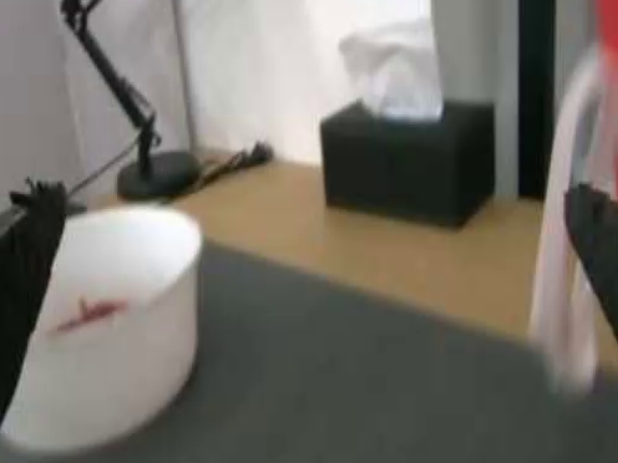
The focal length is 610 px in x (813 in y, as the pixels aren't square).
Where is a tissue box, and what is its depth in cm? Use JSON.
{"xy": [410, 171], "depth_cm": 77.4}
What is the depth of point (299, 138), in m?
1.064
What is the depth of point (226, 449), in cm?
50.5
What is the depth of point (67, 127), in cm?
142.9
